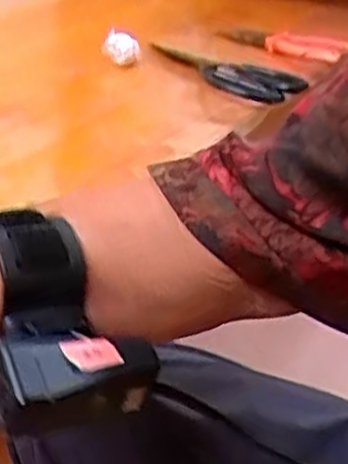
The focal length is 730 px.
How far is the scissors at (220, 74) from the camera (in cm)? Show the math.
Opposite edges: (152, 47), (308, 82)
Actual span across the view ≈ 16.1 cm
Apparent span = √((308 − 152)² + (82 − 47)²) = 160 px
Distance from the camera = focal length × actual span ÷ apparent span = 730 × 16.1 ÷ 160 = 73.5 cm
